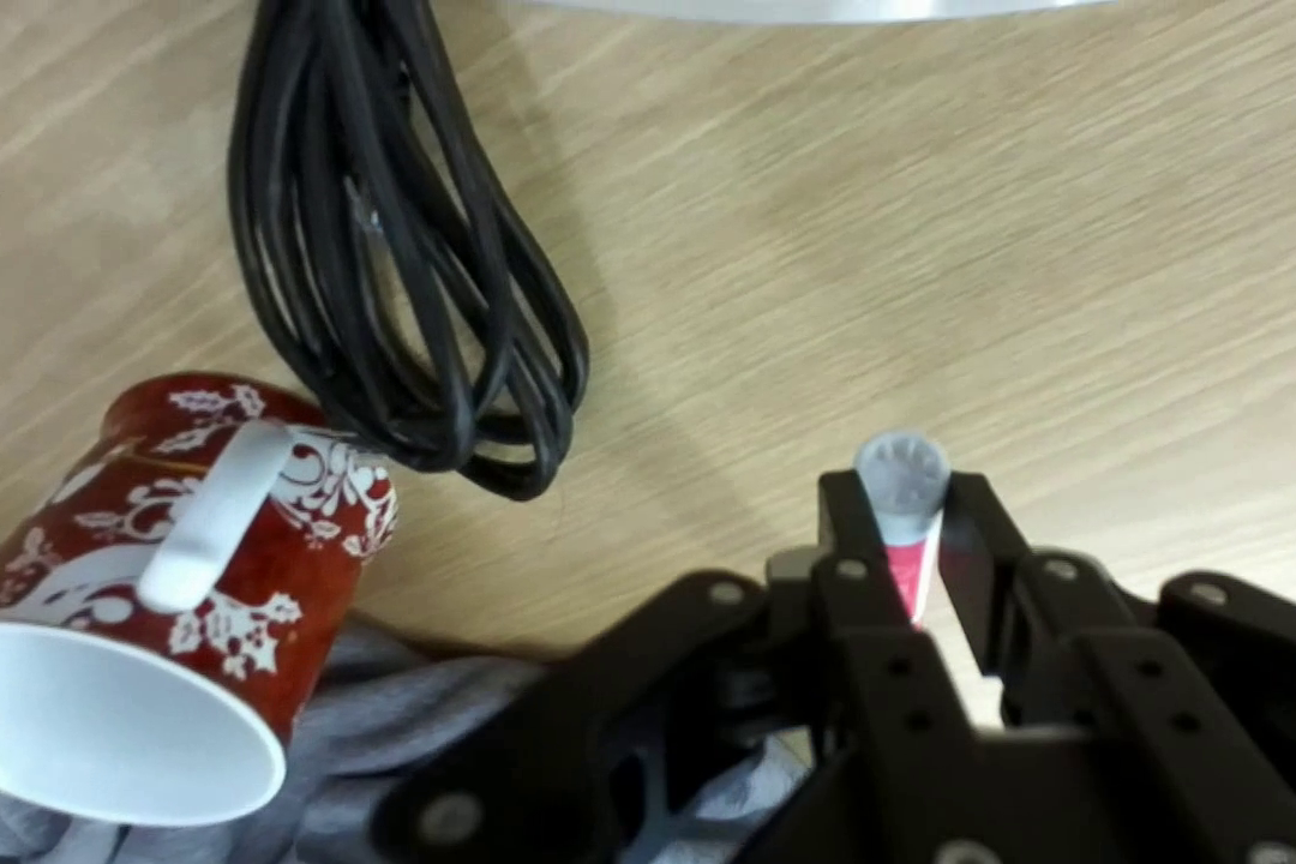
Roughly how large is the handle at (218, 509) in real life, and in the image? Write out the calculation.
True span ≈ 4.9 cm
Opposite edges: (158, 612), (271, 421)
Span in pixels = √((271 - 158)² + (612 - 421)²) = 222 px
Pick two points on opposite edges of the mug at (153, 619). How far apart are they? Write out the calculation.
True span ≈ 12.8 cm
Opposite edges: (69, 812), (257, 382)
Span in pixels = √((257 - 69)² + (812 - 382)²) = 469 px
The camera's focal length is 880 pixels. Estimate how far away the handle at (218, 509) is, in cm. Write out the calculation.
Distance = focal length · true span / span in pixels = 880 · 4.9 / 222 = 19.4 cm
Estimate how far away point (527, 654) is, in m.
0.35
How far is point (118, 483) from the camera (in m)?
0.23
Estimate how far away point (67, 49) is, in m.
0.20
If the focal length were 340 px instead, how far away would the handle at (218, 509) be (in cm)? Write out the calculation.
Distance = focal length · true span / span in pixels = 340 · 4.9 / 222 = 7.5 cm
